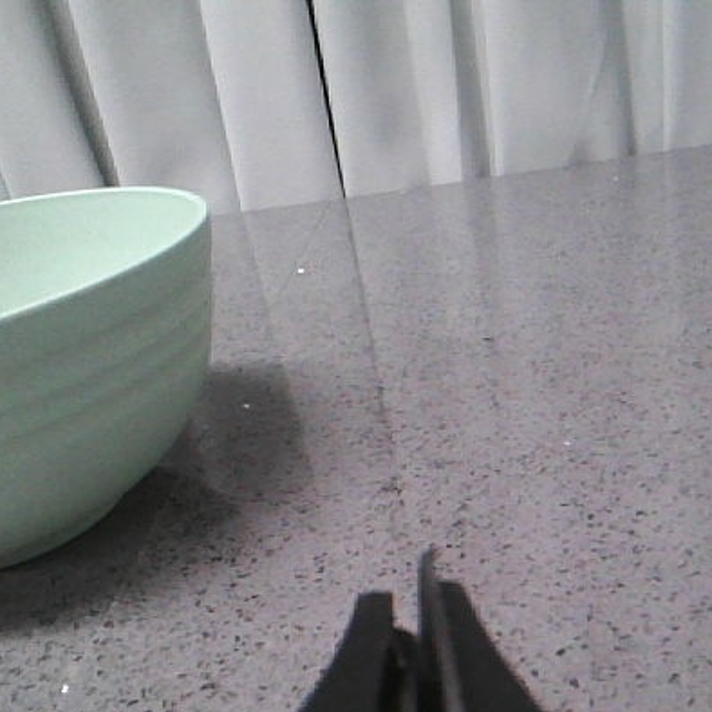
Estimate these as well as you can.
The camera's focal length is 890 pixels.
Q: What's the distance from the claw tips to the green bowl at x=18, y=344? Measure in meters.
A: about 0.160 m
